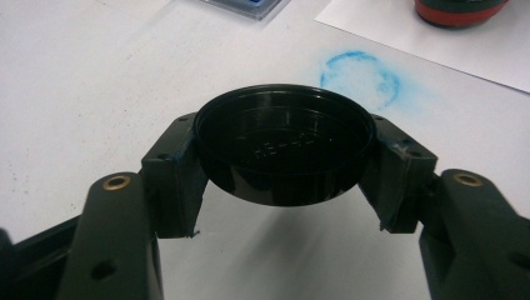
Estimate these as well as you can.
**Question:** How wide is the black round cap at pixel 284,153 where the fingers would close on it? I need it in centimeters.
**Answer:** 5.5 cm

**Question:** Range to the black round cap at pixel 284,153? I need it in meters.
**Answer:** 0.100 m

